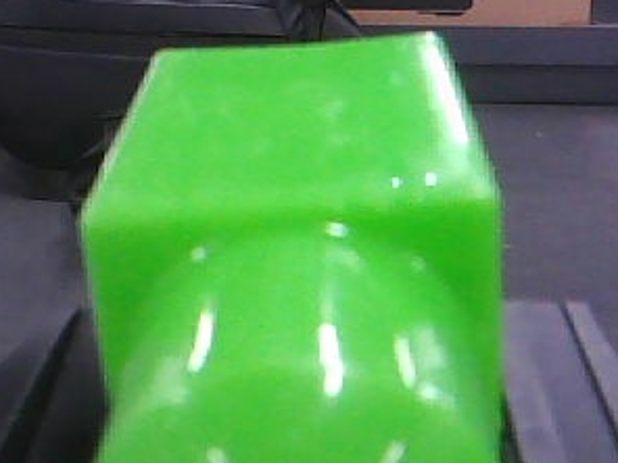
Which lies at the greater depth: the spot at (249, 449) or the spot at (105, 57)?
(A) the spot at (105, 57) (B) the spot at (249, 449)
(A)

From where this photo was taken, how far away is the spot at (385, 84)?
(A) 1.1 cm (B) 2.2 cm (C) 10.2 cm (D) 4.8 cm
(C)

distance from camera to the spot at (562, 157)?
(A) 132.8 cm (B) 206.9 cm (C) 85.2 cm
(C)

